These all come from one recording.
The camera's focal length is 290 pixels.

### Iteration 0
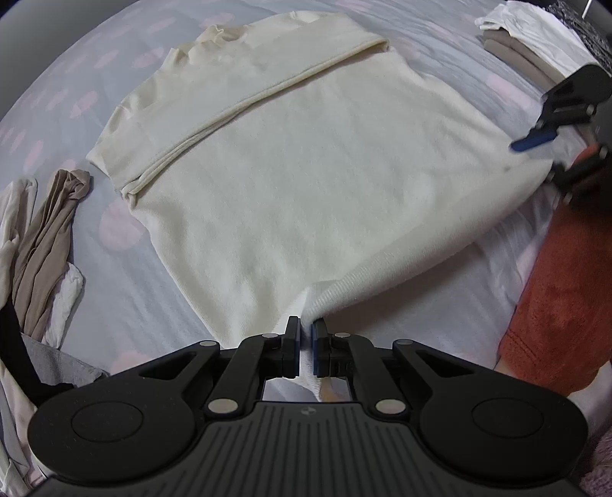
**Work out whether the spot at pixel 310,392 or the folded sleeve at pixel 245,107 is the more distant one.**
folded sleeve at pixel 245,107

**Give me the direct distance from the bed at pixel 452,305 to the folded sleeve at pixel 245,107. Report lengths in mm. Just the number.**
289

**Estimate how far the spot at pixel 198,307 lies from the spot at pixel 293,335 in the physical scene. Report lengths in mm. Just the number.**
133


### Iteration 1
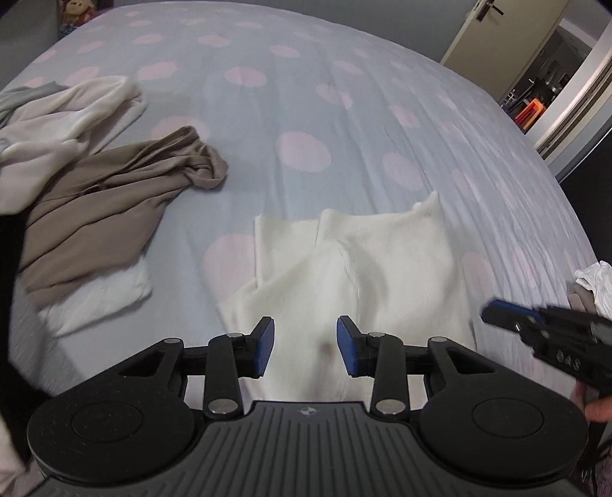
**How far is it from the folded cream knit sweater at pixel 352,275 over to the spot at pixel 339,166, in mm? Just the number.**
172

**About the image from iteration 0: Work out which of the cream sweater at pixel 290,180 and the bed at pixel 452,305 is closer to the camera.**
bed

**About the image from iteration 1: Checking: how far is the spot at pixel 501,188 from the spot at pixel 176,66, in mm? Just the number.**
651

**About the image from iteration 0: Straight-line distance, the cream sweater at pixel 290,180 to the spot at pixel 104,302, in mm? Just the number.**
221

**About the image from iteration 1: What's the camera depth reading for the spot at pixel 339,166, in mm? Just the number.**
334

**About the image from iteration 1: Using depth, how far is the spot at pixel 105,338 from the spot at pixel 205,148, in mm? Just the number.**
203

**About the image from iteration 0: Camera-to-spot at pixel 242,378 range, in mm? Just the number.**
72

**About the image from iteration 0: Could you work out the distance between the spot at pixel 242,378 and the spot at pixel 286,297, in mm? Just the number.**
142

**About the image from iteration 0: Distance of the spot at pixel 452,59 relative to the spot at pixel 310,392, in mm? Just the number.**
442

